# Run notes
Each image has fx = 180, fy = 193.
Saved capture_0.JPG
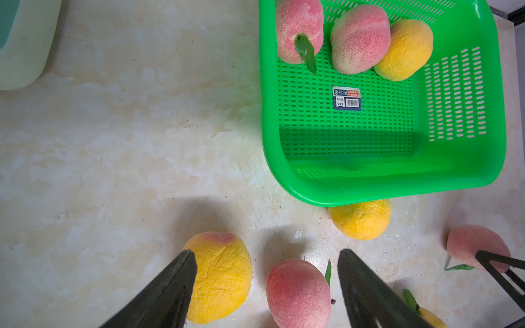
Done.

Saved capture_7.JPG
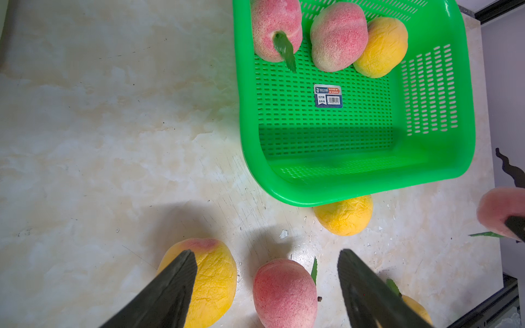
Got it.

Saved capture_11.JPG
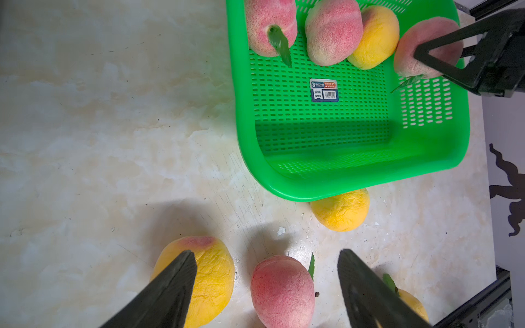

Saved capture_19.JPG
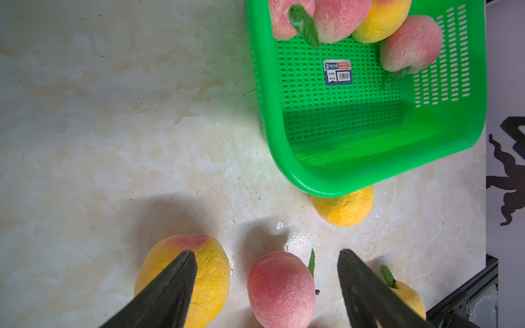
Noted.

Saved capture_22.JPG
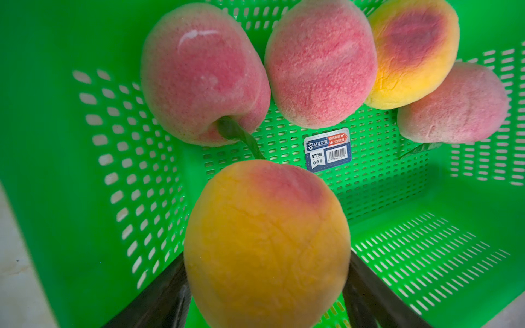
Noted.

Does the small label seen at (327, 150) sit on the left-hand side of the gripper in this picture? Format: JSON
{"value": false}
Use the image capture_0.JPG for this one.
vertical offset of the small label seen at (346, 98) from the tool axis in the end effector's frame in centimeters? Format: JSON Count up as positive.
{"up_cm": 3.7}
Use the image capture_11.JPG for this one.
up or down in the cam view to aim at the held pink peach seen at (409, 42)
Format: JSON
{"value": "up"}
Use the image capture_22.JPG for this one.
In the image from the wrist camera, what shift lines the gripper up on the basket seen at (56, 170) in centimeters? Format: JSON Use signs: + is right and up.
{"right_cm": -6.7, "up_cm": 5.8}
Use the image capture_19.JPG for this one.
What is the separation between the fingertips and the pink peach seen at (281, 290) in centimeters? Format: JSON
{"value_cm": 11.0}
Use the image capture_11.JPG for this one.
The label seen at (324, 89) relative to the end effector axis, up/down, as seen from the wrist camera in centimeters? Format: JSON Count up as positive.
{"up_cm": 4.7}
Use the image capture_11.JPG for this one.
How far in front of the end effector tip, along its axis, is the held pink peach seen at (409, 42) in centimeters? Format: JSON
{"value_cm": 23.7}
